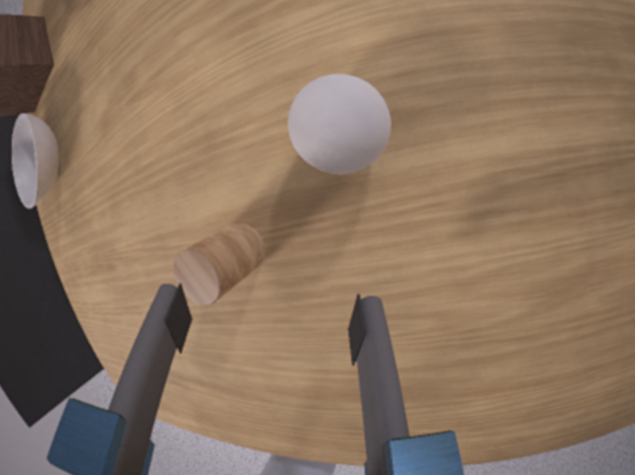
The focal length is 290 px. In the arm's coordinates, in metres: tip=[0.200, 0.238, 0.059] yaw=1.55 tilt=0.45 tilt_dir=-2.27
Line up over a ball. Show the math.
Ball: at (339, 123)
Where the gripper would land: (309, 261)
Offset right in the picture ≈ 0.019 m
Offset up in the picture ≈ 0.073 m
Picture right, in the arm's axes = (cos(yaw), sin(yaw)) = (cos(1.55), sin(1.55)) = (0.021, 1.000)
Picture up, in the arm's axes = (-sin(yaw), cos(yaw)) = (-1.000, 0.021)
Move = offset right × picture right + offset up × picture up = 0.019 × (0.021, 1.000) + 0.073 × (-1.000, 0.021) = (-0.073, 0.021) m
Goal = tip + move = (0.200, 0.238) + (-0.073, 0.021) = (0.127, 0.259) m
Length of the move = √((-0.073)² + 0.021²) = 0.076 m
Lined up already (within 0.02 m)? 0.076 ≥ 0.02, so no
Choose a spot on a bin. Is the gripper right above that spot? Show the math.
Bin: at (27, 74)
Where the gripper would land: (309, 261)
Offset right in the picture ≈ -0.320 m
Offset up in the picture ≈ 0.159 m
Picture right, in the arm's axes = (cos(yaw), sin(yaw)) = (cos(1.55), sin(1.55)) = (0.021, 1.000)
Picture up, in the arm's axes = (-sin(yaw), cos(yaw)) = (-1.000, 0.021)
Move = offset right × picture right + offset up × picture up = -0.320 × (0.021, 1.000) + 0.159 × (-1.000, 0.021) = (-0.166, -0.317) m
Goal = tip + move = (0.200, 0.238) + (-0.166, -0.317) = (0.034, -0.079) m
Length of the move = √((-0.166)² + (-0.317)²) = 0.358 m
Lined up (within 0.02 m)? 0.358 ≥ 0.02, so no
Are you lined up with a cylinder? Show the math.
Cylinder: at (219, 262)
Where the gripper would land: (309, 261)
Offset right in the picture ≈ -0.031 m
Offset up in the picture ≈ 0.009 m
Picture right, in the arm's axes = (cos(yaw), sin(yaw)) = (cos(1.55), sin(1.55)) = (0.021, 1.000)
Picture up, in the arm's axes = (-sin(yaw), cos(yaw)) = (-1.000, 0.021)
Move = offset right × picture right + offset up × picture up = -0.031 × (0.021, 1.000) + 0.009 × (-1.000, 0.021) = (-0.010, -0.031) m
Goal = tip + move = (0.200, 0.238) + (-0.010, -0.031) = (0.190, 0.207) m
Length of the move = √((-0.010)² + (-0.031)²) = 0.033 m
Lined up (within 0.02 m)? 0.033 ≥ 0.02, so no
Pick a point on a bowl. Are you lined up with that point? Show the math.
Bowl: at (27, 161)
Where the gripper would land: (309, 261)
Offset right in the picture ≈ -0.353 m
Offset up in the picture ≈ 0.059 m
Picture right, in the arm's axes = (cos(yaw), sin(yaw)) = (cos(1.55), sin(1.55)) = (0.021, 1.000)
Picture up, in the arm's axes = (-sin(yaw), cos(yaw)) = (-1.000, 0.021)
Move = offset right × picture right + offset up × picture up = -0.353 × (0.021, 1.000) + 0.059 × (-1.000, 0.021) = (-0.066, -0.352) m
Goal = tip + move = (0.200, 0.238) + (-0.066, -0.352) = (0.134, -0.114) m
Length of the move = √((-0.066)² + (-0.352)²) = 0.358 m
Lined up (within 0.02 m)? 0.358 ≥ 0.02, so no
